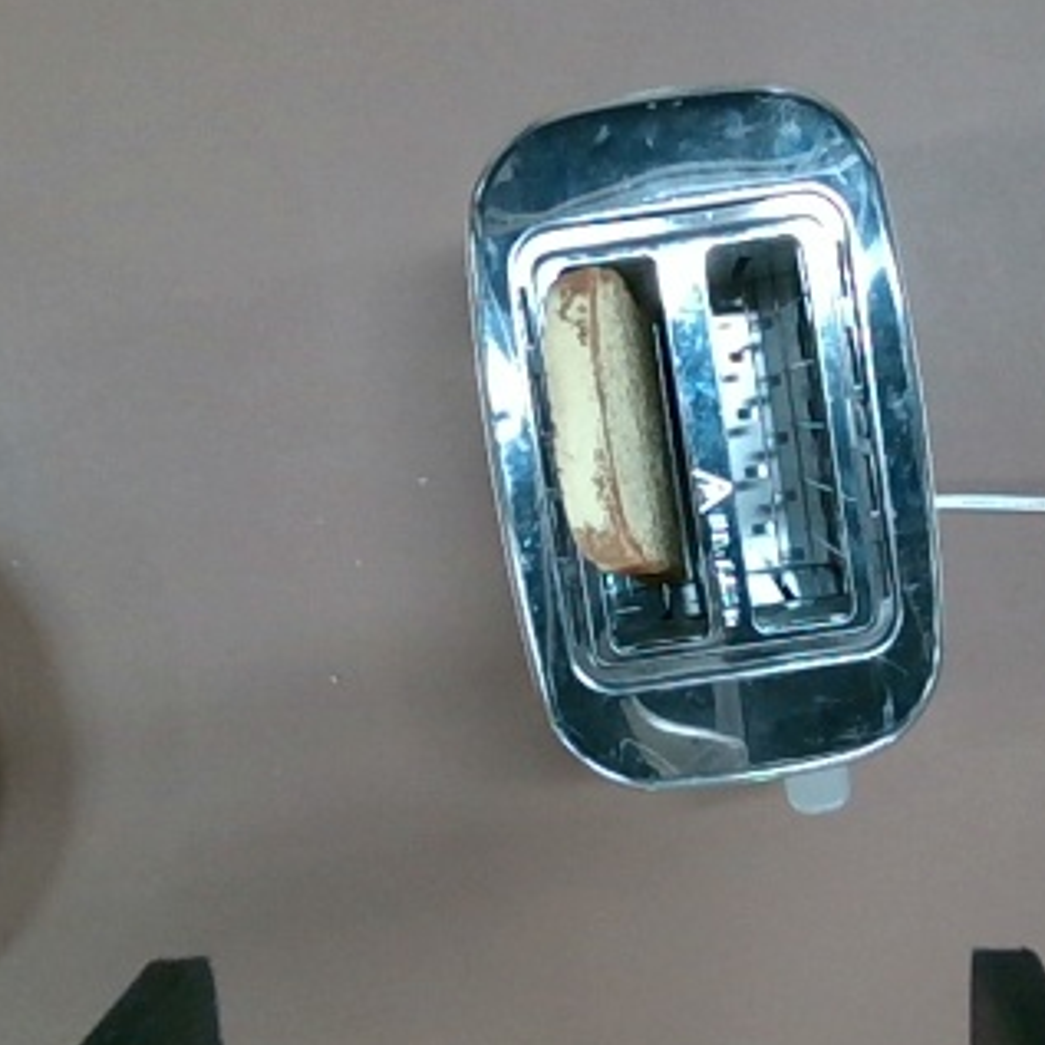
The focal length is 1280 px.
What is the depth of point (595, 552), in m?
0.45
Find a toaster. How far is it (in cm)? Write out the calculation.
Position in the image: (707, 443)
Edges: (656, 100), (757, 778)
Span in the image = sqrt((757 - 656)**2 + (778 - 100)**2) = 685 px
True span ~ 24.2 cm
Distance from the camera = focal length * true span / span in the image = 1280 * 24.2 / 685 = 45.2 cm
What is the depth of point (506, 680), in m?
0.64
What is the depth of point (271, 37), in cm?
61.5
